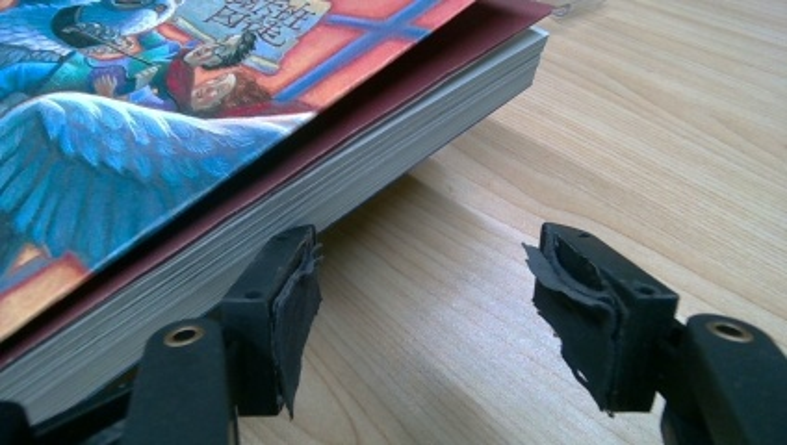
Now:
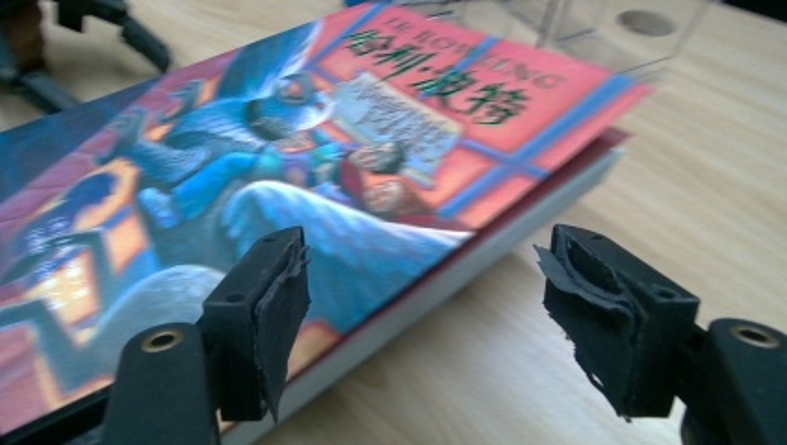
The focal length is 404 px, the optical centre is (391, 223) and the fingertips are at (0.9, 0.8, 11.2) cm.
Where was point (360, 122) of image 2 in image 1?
[208, 19]
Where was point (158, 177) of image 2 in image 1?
out of view
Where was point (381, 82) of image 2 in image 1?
out of view
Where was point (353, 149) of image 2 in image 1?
[191, 47]
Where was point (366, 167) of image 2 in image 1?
[201, 64]
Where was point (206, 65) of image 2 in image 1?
out of view
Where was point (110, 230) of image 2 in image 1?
out of view
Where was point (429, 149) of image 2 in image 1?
[284, 32]
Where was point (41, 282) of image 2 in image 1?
out of view
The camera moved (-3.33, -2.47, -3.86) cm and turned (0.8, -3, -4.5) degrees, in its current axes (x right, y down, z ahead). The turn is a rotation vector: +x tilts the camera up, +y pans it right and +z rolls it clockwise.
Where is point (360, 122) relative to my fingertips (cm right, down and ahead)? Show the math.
In image 1: (208, 19)
Lens distortion: small
Without the rotation = (208, 19) rotated by (-0.8, 3, 4.5) degrees = (250, 18)
Disparity in x = 250 − 360 = -110 px
Pixels from centre = 250 − 391 = -141 px
Depth = (focal length × move right − pixels from centre × move ahead) / disparity = (404 × (-3.33) − (-141) × (-3.86)) / (-110) = (-1345.32 − 544.26) / (-110) = -1889.58 / (-110) = 17.2 cm
Right of the camera = (x − centre x) × depth / focal length = (360 − 391) × 17.2 / 404 = -1.3 cm
Down from the camera = (y − centre y) × depth / focal length = (122 − 223) × 17.2 / 404 = -4.3 cm
From the fingertips = (right, down, depth) − fingertips = (-1.3, -4.3, 17.2) − (0.9, 0.8, 11.2) = (-2.2, -5.1, 6.0) cm
Would the fingertips close on that exact spot? no
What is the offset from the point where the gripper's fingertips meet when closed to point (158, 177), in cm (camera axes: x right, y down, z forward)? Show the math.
In image 1: out of view, so can't triangulate
Depth by eye ≈ 15.5 cm
Right of the camera = (x − centre x) × depth / focal length = (158 − 391) × 15.5 / 404 = -8.9 cm
Down from the camera = (y − centre y) × depth / focal length = (177 − 223) × 15.5 / 404 = -1.8 cm
From the fingertips = (right, down, depth) − fingertips = (-8.9, -1.8, 15.5) − (0.9, 0.8, 11.2) = (-9.8, -2.6, 4.3) cm
Would the fingertips close on that exact spot? no
